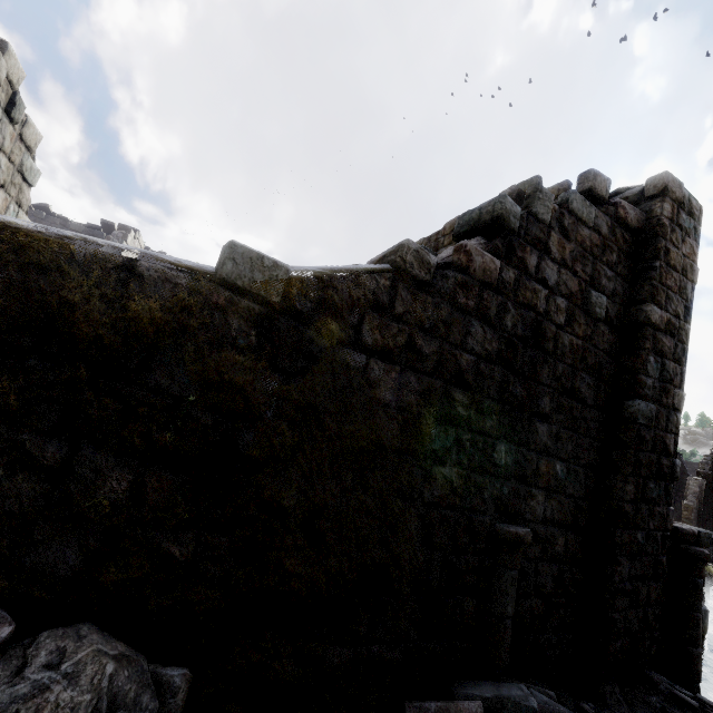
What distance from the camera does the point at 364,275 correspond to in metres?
3.41

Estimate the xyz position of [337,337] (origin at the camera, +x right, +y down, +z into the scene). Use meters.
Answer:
(-0.18, -0.18, 3.20)

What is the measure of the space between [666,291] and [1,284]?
25.0ft

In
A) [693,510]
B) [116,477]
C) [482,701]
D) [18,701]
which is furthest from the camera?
[693,510]

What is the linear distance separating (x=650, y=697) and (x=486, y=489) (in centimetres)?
345

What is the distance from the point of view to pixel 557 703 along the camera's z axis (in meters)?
3.61

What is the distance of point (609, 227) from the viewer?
17.5 ft

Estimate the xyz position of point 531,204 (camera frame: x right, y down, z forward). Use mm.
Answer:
(2263, -1961, 4598)

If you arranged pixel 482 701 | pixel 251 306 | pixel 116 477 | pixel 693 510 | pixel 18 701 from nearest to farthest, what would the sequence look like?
pixel 18 701 < pixel 116 477 < pixel 251 306 < pixel 482 701 < pixel 693 510

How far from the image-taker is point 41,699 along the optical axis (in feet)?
5.54

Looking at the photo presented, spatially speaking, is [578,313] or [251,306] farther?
[578,313]

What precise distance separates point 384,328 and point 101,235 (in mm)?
21310

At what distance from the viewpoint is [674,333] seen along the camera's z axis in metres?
5.52

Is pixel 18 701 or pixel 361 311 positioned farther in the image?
pixel 361 311

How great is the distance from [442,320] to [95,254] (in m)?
3.05

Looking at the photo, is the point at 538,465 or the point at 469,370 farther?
the point at 538,465

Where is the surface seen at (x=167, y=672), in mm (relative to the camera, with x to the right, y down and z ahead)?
(-1167, 1952, 2203)

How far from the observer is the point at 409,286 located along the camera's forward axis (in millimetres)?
3617

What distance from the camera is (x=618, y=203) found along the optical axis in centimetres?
543

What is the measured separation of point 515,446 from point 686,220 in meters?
5.05

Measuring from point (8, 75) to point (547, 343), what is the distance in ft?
26.9

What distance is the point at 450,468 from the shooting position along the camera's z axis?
3779 mm

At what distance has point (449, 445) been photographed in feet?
12.4
